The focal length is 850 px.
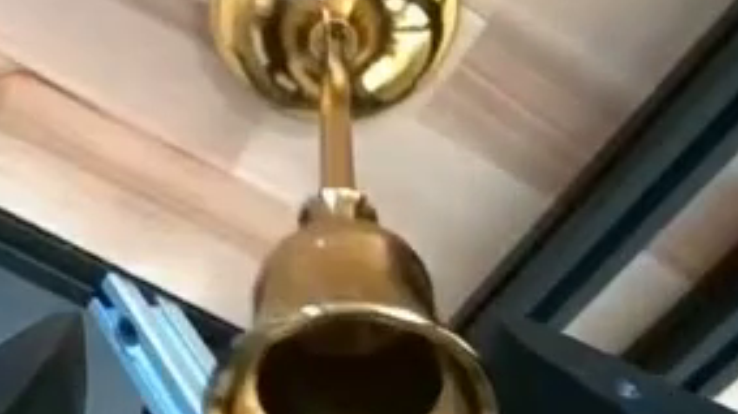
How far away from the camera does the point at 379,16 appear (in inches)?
8.64

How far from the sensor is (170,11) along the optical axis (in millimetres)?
224

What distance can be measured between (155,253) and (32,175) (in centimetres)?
4.6

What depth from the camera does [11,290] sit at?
0.268 meters

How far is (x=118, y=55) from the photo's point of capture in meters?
0.230

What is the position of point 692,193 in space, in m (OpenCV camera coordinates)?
(0.078, -0.003, 0.224)

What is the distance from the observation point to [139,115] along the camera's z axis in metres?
0.240

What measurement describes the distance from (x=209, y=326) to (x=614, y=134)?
0.444 feet

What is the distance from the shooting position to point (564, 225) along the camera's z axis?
0.806 ft

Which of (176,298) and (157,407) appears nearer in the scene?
(157,407)

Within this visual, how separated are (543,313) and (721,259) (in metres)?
0.054

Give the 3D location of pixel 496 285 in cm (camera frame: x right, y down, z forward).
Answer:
(3.7, 2.4, 26.5)

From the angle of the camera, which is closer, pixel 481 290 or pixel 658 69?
pixel 658 69

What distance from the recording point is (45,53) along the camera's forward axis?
0.753 ft

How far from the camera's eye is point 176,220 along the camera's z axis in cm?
25.8

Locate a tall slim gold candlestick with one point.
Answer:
(340, 225)

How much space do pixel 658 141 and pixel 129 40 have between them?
0.140 metres
